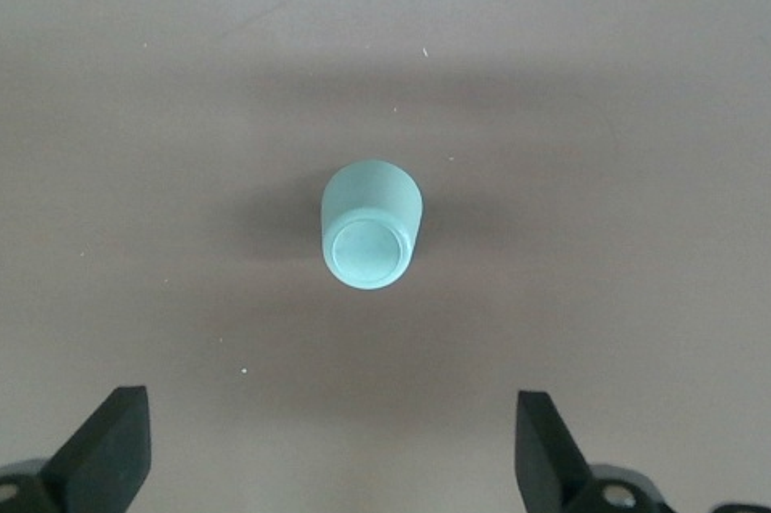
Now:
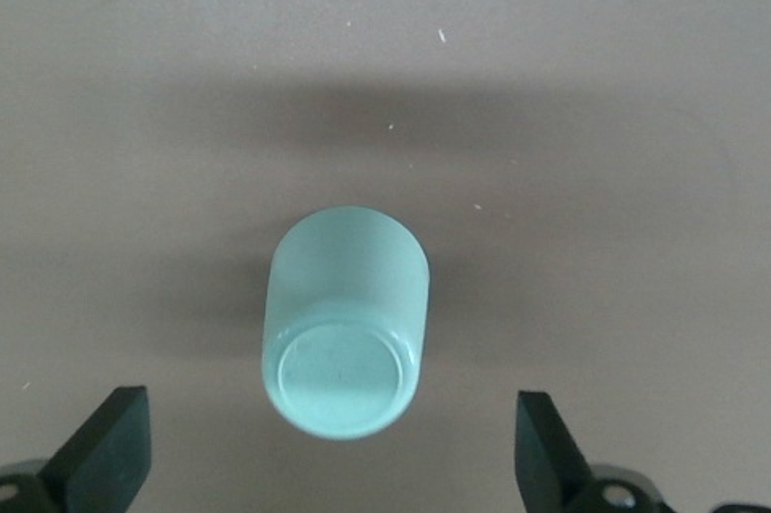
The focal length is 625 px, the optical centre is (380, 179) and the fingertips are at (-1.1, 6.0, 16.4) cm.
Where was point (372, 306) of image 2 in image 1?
[385, 211]
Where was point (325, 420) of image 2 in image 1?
[359, 277]
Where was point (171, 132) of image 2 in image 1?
[257, 115]
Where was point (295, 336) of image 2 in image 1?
[340, 230]
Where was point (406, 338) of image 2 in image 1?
[405, 231]
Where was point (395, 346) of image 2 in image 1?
[398, 234]
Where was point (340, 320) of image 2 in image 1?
[366, 219]
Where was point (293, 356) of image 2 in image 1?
[340, 240]
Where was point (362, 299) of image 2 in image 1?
[379, 207]
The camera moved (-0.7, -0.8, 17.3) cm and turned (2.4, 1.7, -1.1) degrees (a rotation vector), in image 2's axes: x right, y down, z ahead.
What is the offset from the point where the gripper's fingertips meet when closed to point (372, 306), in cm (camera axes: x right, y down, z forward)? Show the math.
Match in image 1: (385, 211)
Lens distortion: small
Corrected for the turn = (385, 211) rotated by (-2.4, -1.7, 1.1) degrees = (366, 237)
Disparity in y = 237 − 306 = -69 px
Pixels from centre = 237 − 179 = 58 px
Depth = (focal length × move down − pixels from centre × move ahead) / disparity = (625 × (-0.8) − 58 × 17.3) / (-69) = (-500 − 1003.4) / (-69) = -1503.4 / (-69) = 21.8 cm
Right of the camera = (x − centre x) × depth / focal length = (372 − 380) × 21.8 / 625 = -0.3 cm
Down from the camera = (y − centre y) × depth / focal length = (306 − 179) × 21.8 / 625 = 4.4 cm
Offset = (right, down, depth) − fingertips = (-0.3, 4.4, 21.8) − (-1.1, 6.0, 16.4) = (0.8, -1.6, 5.4) cm
Between the fingers? no
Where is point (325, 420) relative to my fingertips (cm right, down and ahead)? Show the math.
Match in image 1: (359, 277)
Lens distortion: small
Corrected for the turn = (359, 277) rotated by (-2.4, -1.7, 1.1) degrees = (338, 304)
Disparity in y = 304 − 420 = -116 px
Pixels from centre = 304 − 179 = 125 px
Depth = (focal length × move down − pixels from centre × move ahead) / disparity = (625 × (-0.8) − 125 × 17.3) / (-116) = (-500 − 2162.5) / (-116) = -2662.5 / (-116) = 23.0 cm
Right of the camera = (x − centre x) × depth / focal length = (325 − 380) × 23.0 / 625 = -2.0 cm
Down from the camera = (y − centre y) × depth / focal length = (420 − 179) × 23.0 / 625 = 8.9 cm
Offset = (right, down, depth) − fingertips = (-2.0, 8.9, 23.0) − (-1.1, 6.0, 16.4) = (-0.9, 2.9, 6.6) cm
Between the fingers? no
